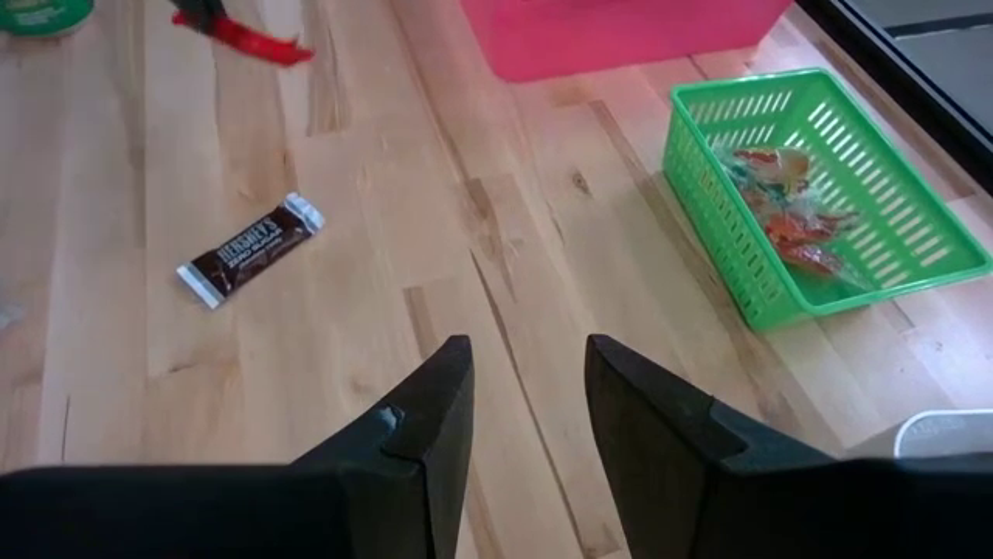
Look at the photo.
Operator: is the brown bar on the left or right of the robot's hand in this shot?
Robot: left
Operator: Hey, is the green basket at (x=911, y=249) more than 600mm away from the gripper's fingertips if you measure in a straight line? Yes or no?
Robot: no
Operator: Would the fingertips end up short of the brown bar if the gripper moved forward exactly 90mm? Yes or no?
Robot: yes
